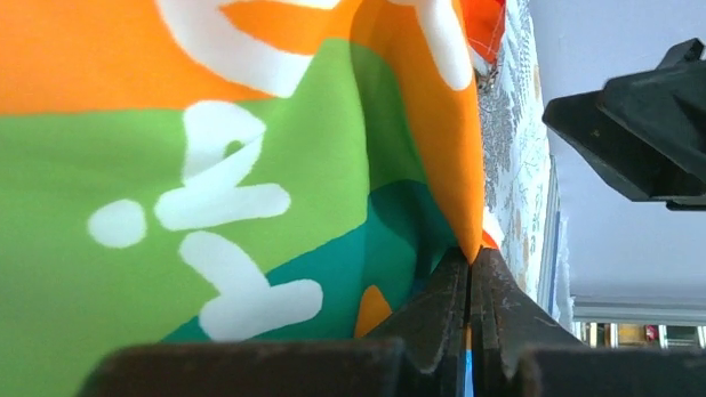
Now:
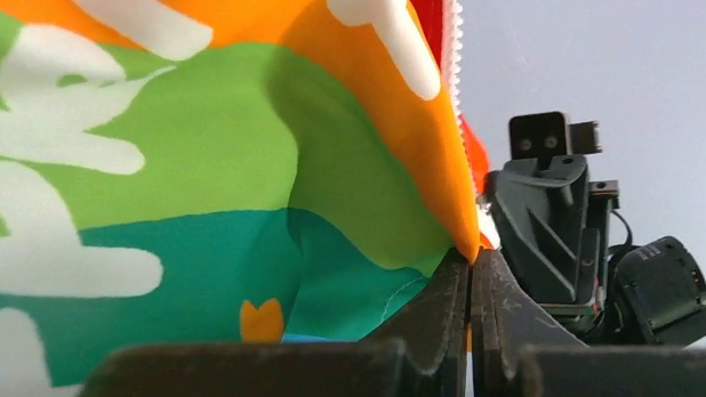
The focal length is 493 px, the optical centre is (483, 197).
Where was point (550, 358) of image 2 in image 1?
on the gripper
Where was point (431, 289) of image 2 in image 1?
on the gripper
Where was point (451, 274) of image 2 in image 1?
on the gripper
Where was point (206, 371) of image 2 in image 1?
on the gripper
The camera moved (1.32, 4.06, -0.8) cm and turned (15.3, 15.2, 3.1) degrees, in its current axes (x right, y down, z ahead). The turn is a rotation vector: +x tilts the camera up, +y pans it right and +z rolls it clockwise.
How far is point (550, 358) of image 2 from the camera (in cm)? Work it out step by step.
In image 1: it moves with the camera, so can't triangulate
Depth by eye: about 3.2 cm
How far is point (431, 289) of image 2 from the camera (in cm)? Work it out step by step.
In image 1: it moves with the camera, so can't triangulate
Depth by eye: about 10.4 cm
